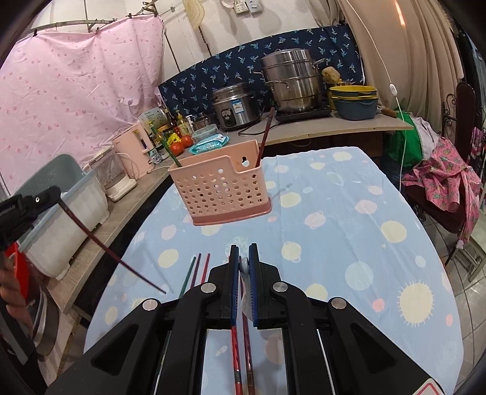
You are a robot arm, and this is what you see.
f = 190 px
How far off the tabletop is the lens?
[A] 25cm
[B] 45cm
A
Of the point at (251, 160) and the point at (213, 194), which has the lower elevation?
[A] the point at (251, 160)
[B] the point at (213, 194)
B
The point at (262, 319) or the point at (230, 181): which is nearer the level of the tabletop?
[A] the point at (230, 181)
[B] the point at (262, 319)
A
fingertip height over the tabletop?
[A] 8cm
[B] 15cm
B
